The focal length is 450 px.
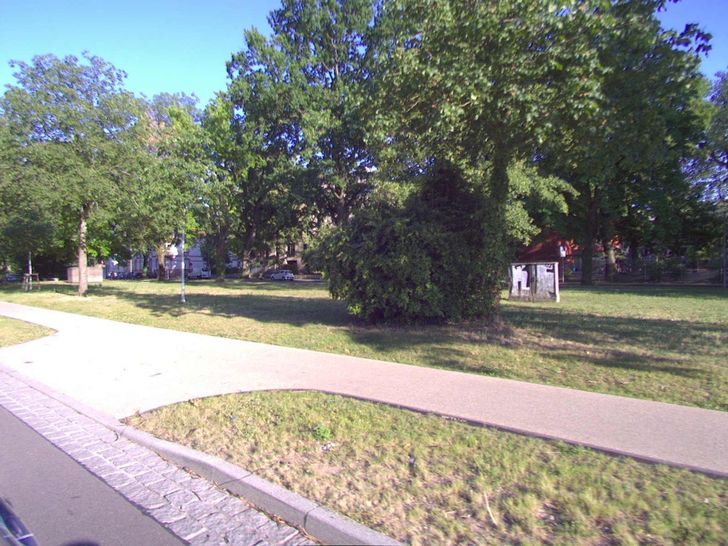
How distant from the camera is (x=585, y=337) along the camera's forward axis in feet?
24.8

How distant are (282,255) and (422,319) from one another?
65509 mm

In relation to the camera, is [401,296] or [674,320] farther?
[674,320]

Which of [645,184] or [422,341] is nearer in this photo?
[422,341]

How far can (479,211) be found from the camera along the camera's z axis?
9922 mm

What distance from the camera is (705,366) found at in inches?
227

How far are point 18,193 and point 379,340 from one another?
61.8 ft

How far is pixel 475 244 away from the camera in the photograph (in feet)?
33.7

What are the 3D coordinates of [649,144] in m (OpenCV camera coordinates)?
(4.14, -1.81, 6.76)

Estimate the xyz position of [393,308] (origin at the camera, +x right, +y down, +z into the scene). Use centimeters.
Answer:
(59, 70, 920)

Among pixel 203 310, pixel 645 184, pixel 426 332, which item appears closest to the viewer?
pixel 426 332

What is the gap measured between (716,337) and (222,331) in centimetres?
964

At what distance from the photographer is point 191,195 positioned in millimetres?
16020

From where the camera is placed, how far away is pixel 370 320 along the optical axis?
9847 mm

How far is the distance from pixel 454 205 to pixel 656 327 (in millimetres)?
4577

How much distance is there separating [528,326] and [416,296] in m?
2.13

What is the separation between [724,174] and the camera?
5544cm

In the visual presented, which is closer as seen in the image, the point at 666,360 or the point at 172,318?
the point at 666,360

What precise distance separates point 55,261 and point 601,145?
6939cm

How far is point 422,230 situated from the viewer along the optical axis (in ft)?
28.6

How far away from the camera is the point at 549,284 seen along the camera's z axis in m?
15.1

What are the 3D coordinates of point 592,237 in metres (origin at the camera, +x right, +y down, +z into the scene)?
(13.50, -2.03, 27.34)

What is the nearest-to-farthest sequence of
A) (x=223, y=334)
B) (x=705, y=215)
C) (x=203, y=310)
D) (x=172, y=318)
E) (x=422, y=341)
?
1. (x=422, y=341)
2. (x=223, y=334)
3. (x=172, y=318)
4. (x=203, y=310)
5. (x=705, y=215)
